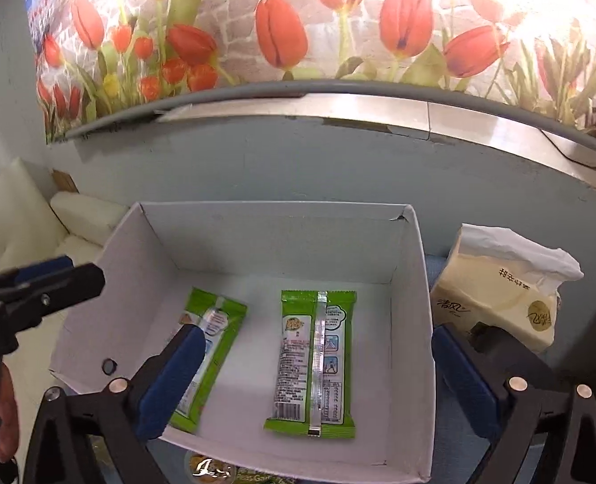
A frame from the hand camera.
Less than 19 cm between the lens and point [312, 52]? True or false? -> false
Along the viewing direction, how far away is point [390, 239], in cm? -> 24.4 cm
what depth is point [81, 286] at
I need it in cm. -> 10.8 cm
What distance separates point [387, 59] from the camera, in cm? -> 24.7 cm
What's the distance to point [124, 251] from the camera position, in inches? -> 9.9 in
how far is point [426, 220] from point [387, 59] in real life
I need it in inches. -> 9.4 in
